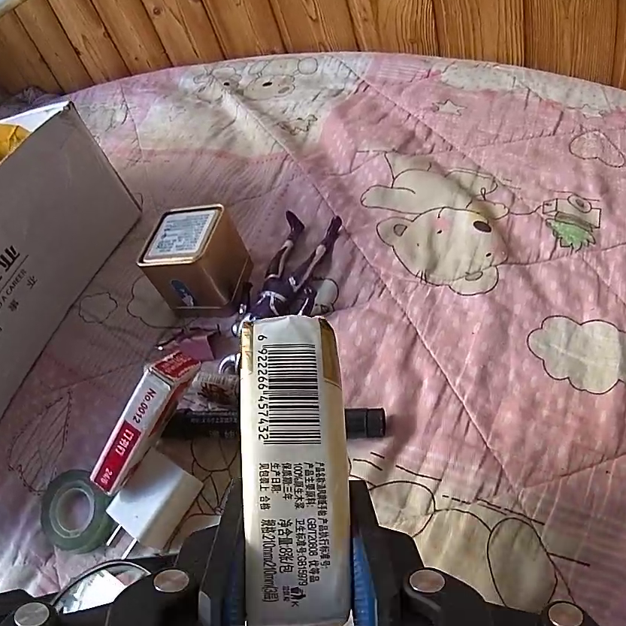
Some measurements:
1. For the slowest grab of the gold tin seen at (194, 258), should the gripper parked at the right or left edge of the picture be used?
right
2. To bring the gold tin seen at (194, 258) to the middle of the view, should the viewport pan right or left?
left
